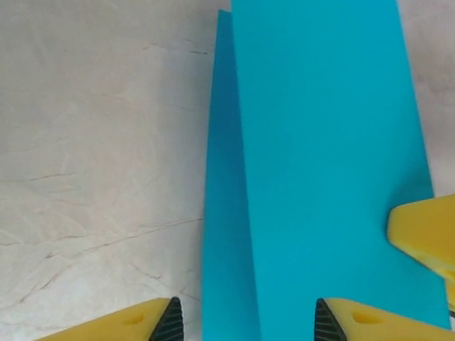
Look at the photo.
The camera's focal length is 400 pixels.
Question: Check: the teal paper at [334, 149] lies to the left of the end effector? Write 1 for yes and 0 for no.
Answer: 0

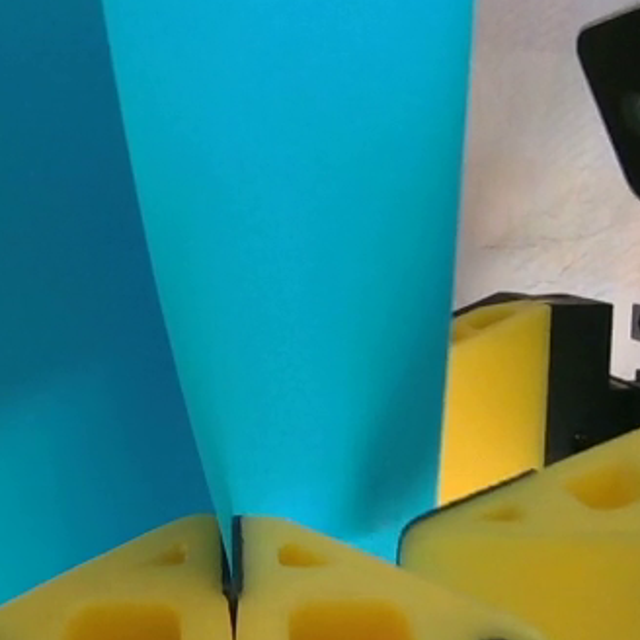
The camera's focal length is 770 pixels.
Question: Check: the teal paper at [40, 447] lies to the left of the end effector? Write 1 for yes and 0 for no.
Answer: 1

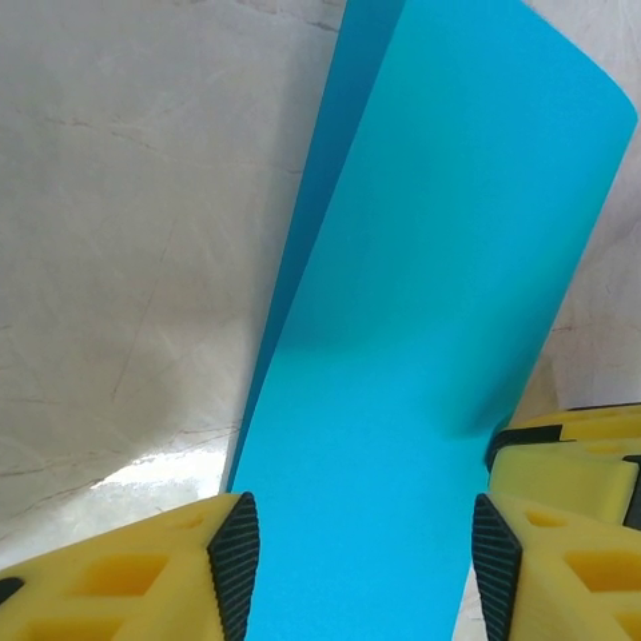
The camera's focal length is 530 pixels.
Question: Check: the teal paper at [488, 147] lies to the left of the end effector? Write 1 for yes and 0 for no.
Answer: 0

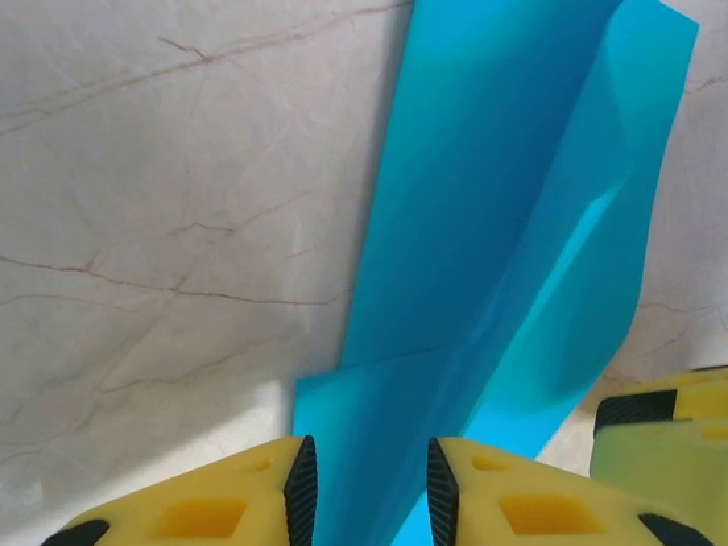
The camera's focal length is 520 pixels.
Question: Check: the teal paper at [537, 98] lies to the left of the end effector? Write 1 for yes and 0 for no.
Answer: 0

